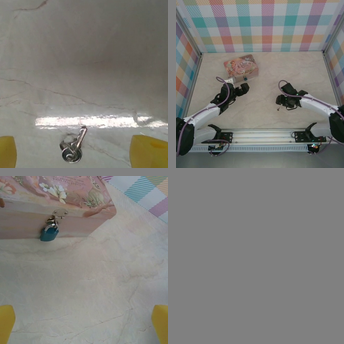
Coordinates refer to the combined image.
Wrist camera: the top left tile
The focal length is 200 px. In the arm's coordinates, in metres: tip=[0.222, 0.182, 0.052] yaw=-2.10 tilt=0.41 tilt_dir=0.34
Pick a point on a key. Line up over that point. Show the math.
Key: pixel (73, 146)
Going straight down, the gripper lands at: (93, 109)
Gap right in the picture ≈ -0.014 m
Gap up in the picture ≈ -0.030 m
Picture right, in the arm's axes = (cos(yaw), sin(yaw)) = (cos(-2.10), sin(-2.10)) = (-0.505, -0.863)
Picture up, in the arm's axes = (-sin(yaw), cos(yaw)) = (0.863, -0.505)
Move = gap right · picture right + gap up · picture up = -0.014 · (-0.505, -0.863) + (-0.030) · (0.863, -0.505) = (-0.019, 0.027) m
New position = tip + move = (0.222, 0.182) + (-0.019, 0.027) = (0.203, 0.209) m
Length of the move = √((-0.019)² + 0.027²) = 0.033 m
Lined up before moving (within 0.02 m)? 0.033 ≥ 0.02, so no
